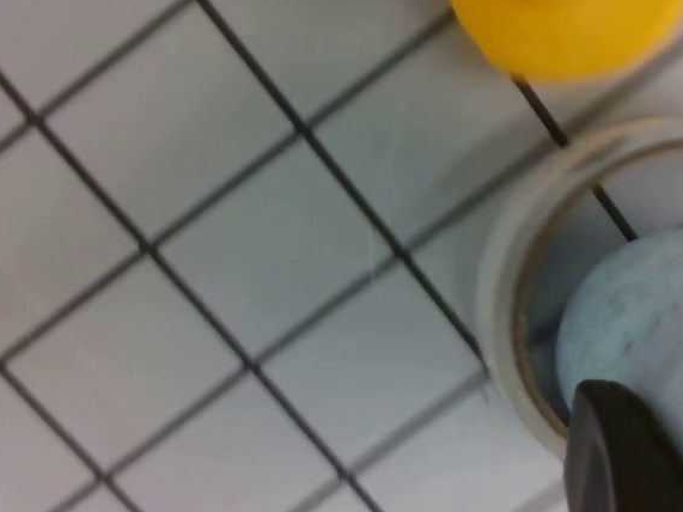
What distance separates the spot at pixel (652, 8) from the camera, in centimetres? Close to 16.0 centimetres.
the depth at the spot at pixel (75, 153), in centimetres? Around 17.4 centimetres.
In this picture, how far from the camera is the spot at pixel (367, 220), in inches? I'd estimate 6.9 inches.
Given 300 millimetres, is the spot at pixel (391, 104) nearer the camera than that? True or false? true
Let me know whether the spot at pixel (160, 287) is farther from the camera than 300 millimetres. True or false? false
